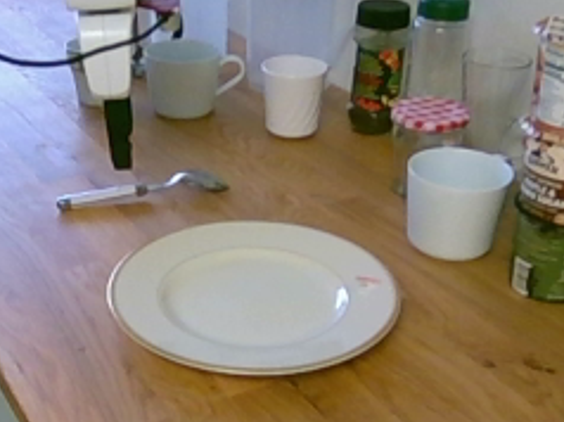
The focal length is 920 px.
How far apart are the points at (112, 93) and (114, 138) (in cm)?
7.9
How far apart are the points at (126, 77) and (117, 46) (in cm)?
2.9
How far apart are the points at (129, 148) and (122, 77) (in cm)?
10.5
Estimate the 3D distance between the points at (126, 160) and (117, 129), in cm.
3.9
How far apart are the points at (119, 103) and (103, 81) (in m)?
0.06
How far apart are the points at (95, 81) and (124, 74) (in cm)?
2.7
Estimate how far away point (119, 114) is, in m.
0.90
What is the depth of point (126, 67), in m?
0.84
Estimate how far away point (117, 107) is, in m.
0.90
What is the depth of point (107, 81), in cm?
84.1
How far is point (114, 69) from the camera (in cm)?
83.6
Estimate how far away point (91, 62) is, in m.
0.83
